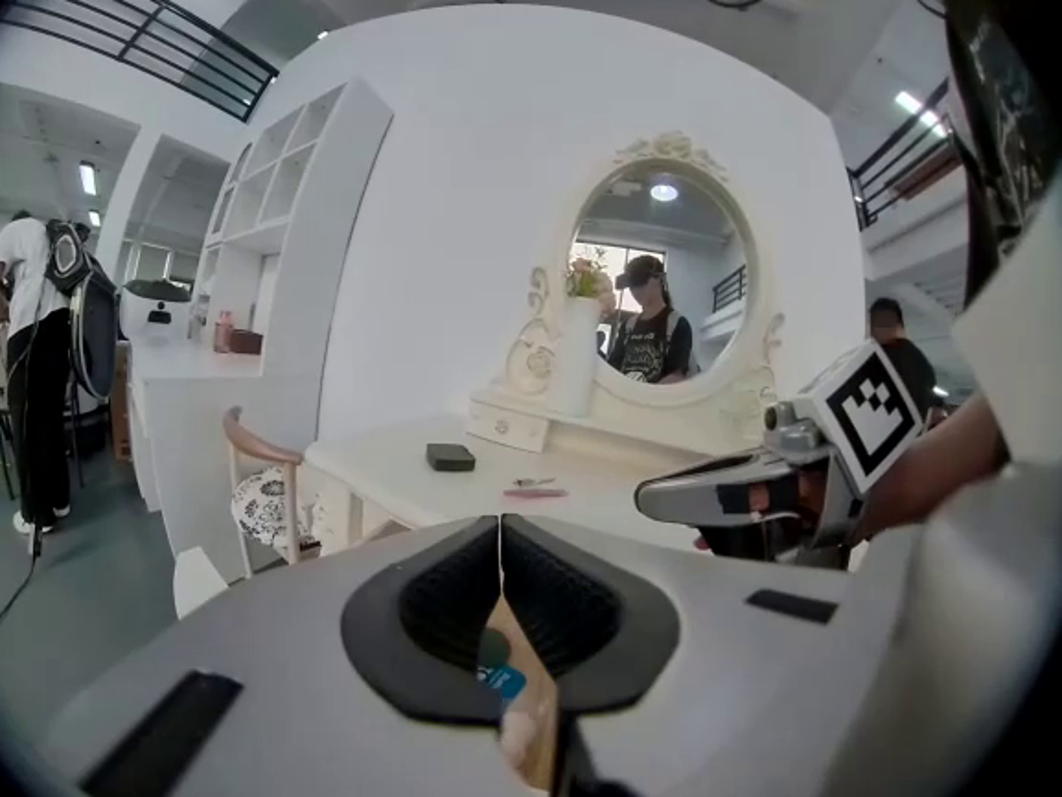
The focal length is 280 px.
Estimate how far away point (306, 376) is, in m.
0.897
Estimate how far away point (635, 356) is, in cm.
62.2
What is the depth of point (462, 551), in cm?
8.2
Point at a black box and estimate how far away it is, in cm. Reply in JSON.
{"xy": [450, 459], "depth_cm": 39.3}
